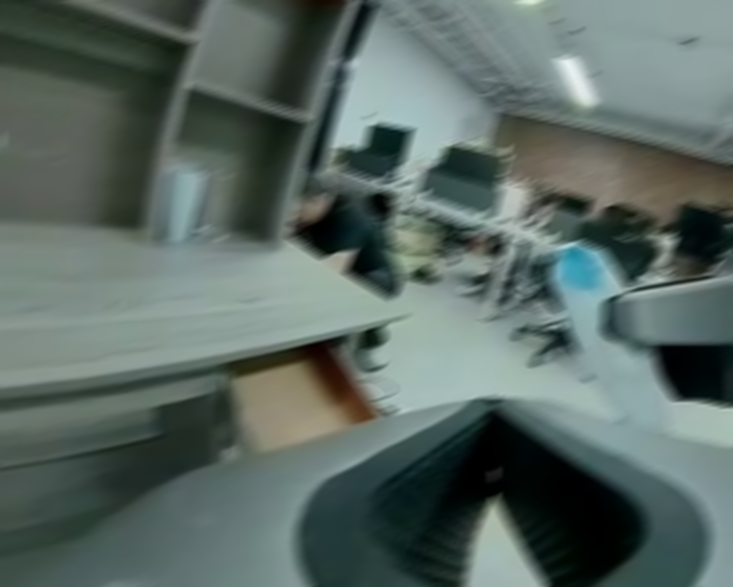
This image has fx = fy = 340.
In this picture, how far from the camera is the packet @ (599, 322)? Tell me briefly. Estimated at 6 inches.
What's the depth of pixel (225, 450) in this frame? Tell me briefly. Close to 20 inches.
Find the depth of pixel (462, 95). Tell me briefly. Estimated at 177 inches.
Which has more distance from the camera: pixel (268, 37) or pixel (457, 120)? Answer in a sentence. Pixel (457, 120) lies farther out.
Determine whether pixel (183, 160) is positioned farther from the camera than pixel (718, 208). No.
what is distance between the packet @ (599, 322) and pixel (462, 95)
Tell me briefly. Around 215 inches.
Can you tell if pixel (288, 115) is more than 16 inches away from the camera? Yes.
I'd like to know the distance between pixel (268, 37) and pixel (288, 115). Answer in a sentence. That's roughly 8 inches.
